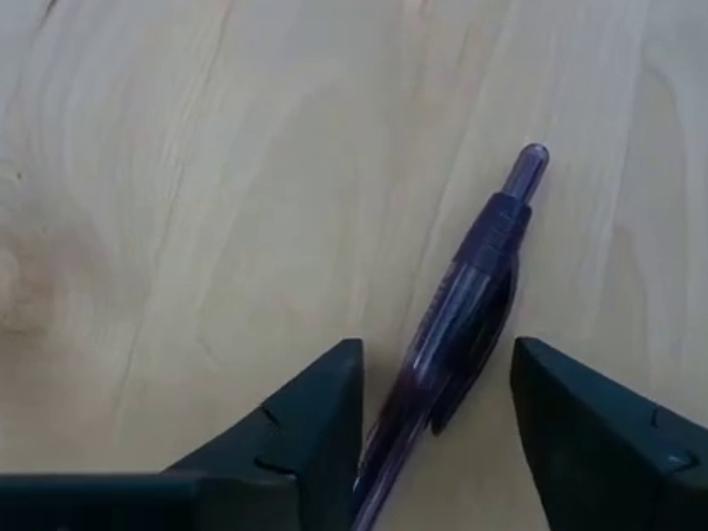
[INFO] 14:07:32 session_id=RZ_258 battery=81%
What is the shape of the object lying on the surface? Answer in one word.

Cylindrical

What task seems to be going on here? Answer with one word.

Grasping

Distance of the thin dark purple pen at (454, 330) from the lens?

About 10.7 centimeters.

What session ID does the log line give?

The session ID is RZ_258.

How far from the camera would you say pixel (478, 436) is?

11.1 centimeters.

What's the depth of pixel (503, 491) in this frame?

About 10.9 centimeters.

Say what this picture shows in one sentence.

A dark purple pen lies on a pale wooden surface between the two dark fingers of a gripper.

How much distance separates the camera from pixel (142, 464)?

The camera is 12.0 centimeters from pixel (142, 464).

